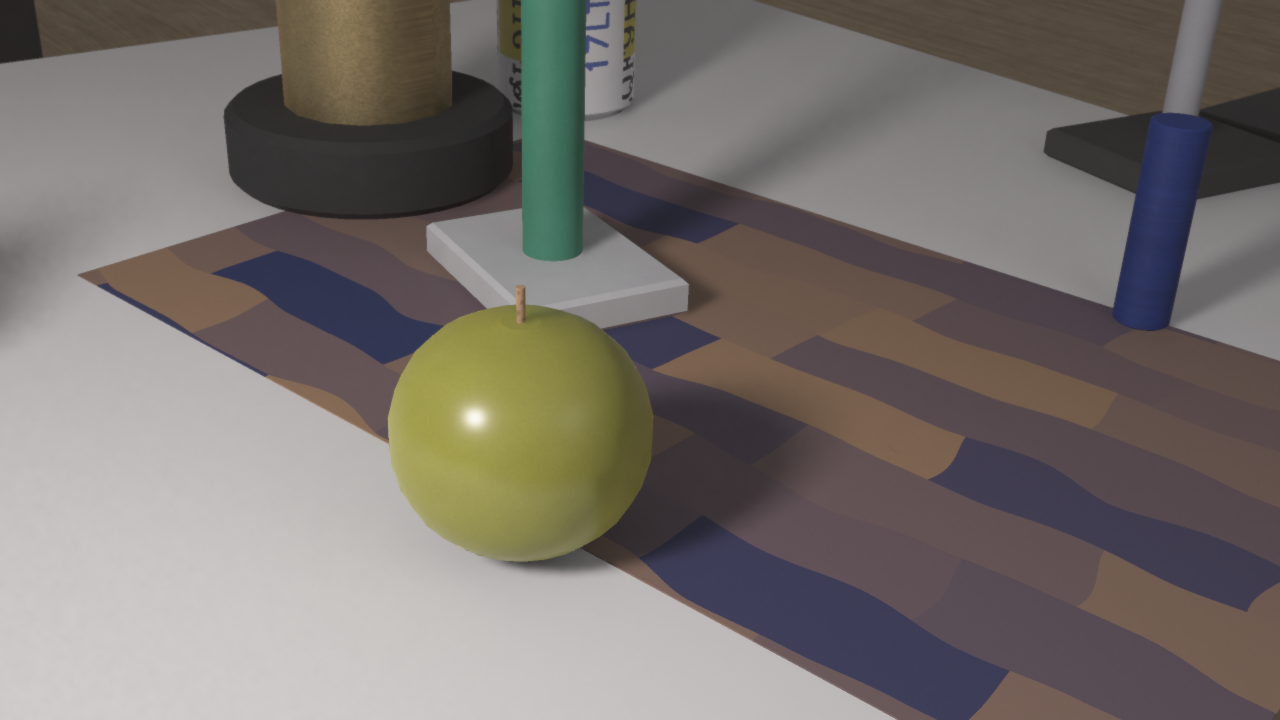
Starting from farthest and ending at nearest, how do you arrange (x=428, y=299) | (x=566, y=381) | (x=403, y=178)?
(x=403, y=178) → (x=428, y=299) → (x=566, y=381)

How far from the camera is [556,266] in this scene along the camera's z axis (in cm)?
55.3

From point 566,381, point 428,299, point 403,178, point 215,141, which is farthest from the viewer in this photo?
point 215,141

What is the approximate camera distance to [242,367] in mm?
504

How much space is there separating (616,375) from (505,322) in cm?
3.3

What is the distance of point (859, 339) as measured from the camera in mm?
539

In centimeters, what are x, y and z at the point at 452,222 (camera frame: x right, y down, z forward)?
(-7.6, -5.6, 59.0)

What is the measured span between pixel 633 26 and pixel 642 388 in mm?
412

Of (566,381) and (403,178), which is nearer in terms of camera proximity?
(566,381)

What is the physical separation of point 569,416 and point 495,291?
176 millimetres

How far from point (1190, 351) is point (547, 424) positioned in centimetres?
28.7

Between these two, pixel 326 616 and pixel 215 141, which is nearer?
pixel 326 616

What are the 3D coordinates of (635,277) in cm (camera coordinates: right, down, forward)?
(-0.2, -3.1, 54.6)

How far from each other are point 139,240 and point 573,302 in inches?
7.93

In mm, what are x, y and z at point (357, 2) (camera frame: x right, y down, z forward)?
(-119, -151, 610)

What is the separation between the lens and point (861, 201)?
2.202 feet

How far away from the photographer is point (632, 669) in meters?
0.365

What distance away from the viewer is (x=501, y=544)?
0.380m

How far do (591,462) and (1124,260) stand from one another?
0.899 ft

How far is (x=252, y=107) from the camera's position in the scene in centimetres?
65.2

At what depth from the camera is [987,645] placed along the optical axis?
37.8cm

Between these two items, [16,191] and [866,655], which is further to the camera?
[16,191]

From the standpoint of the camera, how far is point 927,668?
369 mm
